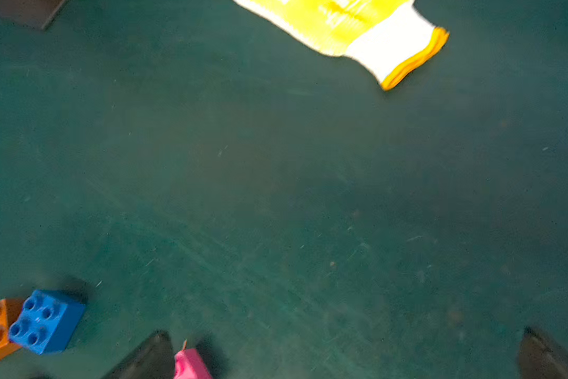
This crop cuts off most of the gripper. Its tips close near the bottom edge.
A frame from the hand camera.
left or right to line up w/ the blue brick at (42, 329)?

left

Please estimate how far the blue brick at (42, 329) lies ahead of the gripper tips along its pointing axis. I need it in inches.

4.5 inches

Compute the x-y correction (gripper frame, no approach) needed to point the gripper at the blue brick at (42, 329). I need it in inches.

8.6 inches left / 4.9 inches down

